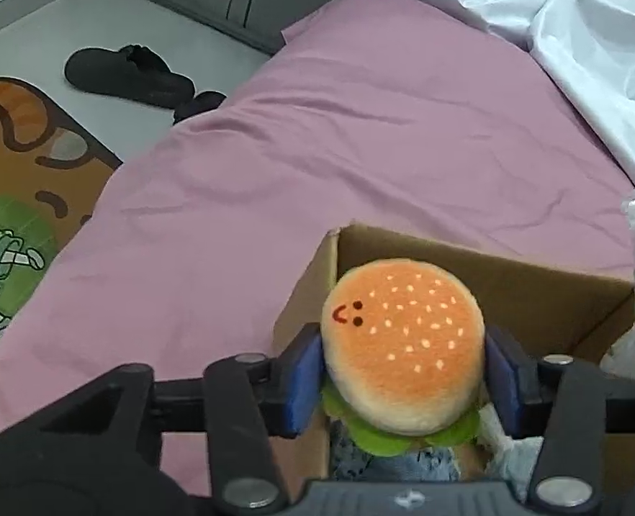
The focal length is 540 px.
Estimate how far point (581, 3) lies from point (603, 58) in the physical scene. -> Around 0.081 m, point to point.
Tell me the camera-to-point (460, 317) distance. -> About 0.133 m from the camera.
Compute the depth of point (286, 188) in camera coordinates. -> About 0.333 m from the camera.
